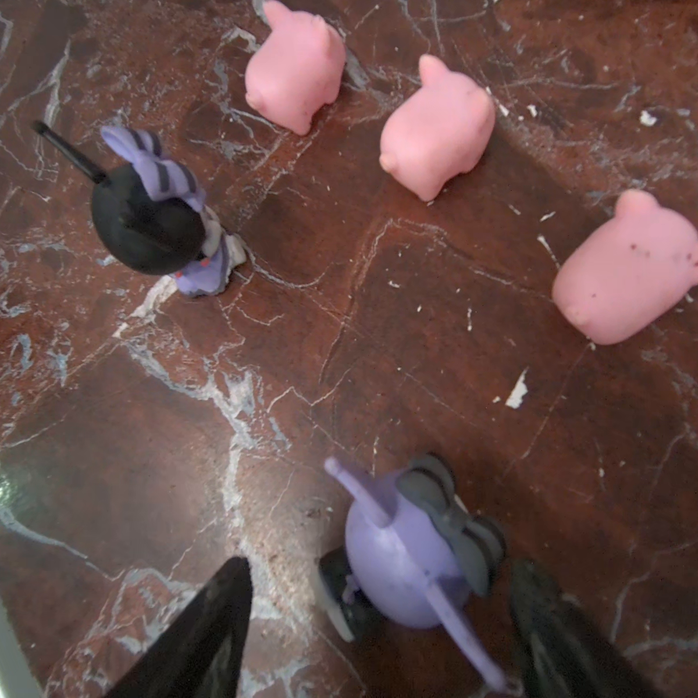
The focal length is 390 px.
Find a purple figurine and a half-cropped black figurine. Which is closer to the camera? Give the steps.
Purple figurine: pixel (422, 554), depth: about 9.0 cm
Half-cropped black figurine: pixel (163, 234), depth: about 12.1 cm
Depths: 9.0 < 12.1
Closer: purple figurine
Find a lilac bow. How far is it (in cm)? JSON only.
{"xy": [166, 178], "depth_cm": 11.4}
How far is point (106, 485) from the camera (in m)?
0.145
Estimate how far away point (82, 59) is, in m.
0.206
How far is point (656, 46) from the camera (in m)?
0.158
